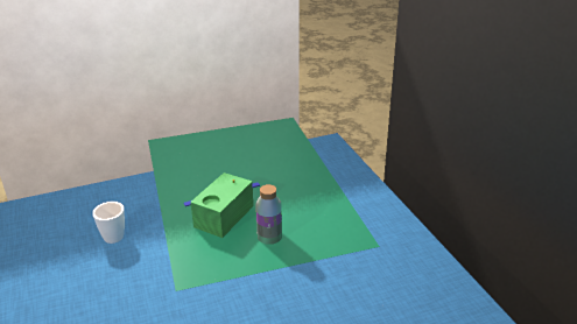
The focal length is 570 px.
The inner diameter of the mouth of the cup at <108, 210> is 5 centimeters.
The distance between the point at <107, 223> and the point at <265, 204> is 29 centimeters.
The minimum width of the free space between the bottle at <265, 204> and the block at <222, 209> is 5 centimeters.
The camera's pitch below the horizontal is 33 deg.
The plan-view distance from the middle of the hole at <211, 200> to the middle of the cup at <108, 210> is 19 centimeters.
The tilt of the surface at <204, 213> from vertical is 1 deg.
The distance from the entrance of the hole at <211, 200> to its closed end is 1 centimeter.
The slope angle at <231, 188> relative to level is 0 deg.
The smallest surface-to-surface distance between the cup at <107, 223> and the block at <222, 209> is 13 centimeters.
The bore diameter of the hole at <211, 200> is 3 centimeters.
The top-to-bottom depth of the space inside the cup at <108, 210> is 5 centimeters.
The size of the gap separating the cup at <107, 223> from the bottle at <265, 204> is 25 centimeters.
